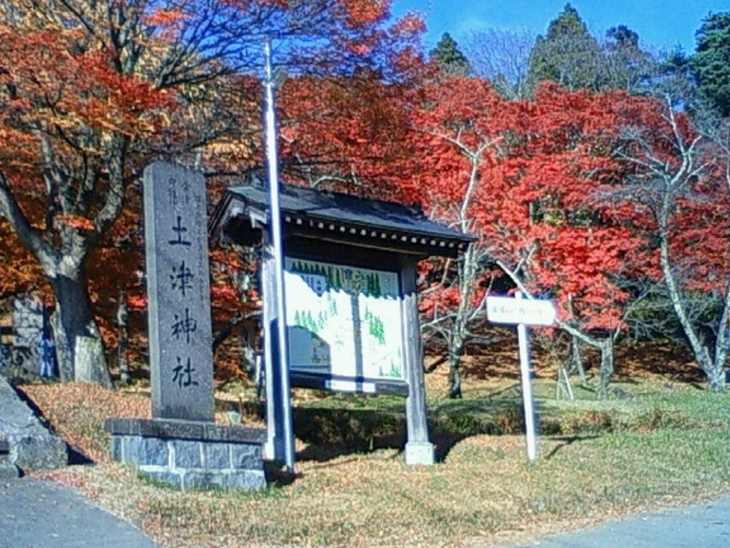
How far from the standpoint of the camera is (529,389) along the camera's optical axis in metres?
11.6

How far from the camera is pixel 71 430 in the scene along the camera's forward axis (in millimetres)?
10921

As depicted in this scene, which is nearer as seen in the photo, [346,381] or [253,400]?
[346,381]

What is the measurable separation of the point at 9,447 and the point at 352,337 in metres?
4.59

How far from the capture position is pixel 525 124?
26.6 m

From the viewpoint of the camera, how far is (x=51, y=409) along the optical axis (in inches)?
465

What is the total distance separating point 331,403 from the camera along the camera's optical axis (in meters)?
19.5

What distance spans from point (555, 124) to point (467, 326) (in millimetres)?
6668

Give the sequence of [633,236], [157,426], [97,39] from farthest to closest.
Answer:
[633,236]
[97,39]
[157,426]

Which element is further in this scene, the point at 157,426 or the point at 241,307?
the point at 241,307

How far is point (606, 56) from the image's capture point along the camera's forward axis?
3346 cm

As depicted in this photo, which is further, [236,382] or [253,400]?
[236,382]

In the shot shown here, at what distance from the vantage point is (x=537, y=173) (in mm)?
25461

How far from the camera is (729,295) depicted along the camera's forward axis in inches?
934

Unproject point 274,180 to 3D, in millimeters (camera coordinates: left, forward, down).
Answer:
(1094, 10791, -1135)

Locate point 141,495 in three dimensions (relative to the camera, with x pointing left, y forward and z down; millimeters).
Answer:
(1975, 7863, 1959)

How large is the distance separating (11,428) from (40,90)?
18.6ft

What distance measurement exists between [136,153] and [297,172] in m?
3.59

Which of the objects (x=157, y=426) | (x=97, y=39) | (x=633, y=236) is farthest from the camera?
(x=633, y=236)

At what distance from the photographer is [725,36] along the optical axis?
40050mm

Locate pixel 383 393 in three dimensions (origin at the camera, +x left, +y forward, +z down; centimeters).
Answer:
(-25, 1183, 159)

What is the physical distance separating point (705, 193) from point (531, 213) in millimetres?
5460

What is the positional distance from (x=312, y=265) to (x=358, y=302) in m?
0.82
